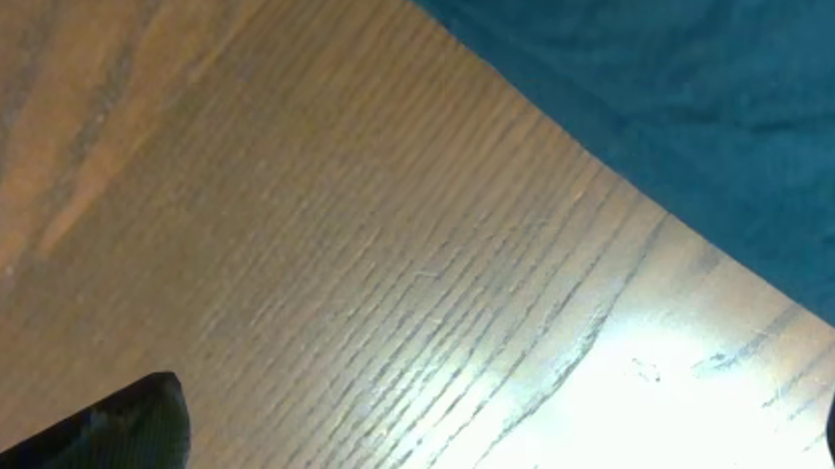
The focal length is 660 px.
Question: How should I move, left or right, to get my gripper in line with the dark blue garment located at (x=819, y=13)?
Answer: Right.

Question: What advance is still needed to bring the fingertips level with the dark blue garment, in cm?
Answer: About 14.3 cm.

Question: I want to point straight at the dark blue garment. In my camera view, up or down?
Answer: Up.

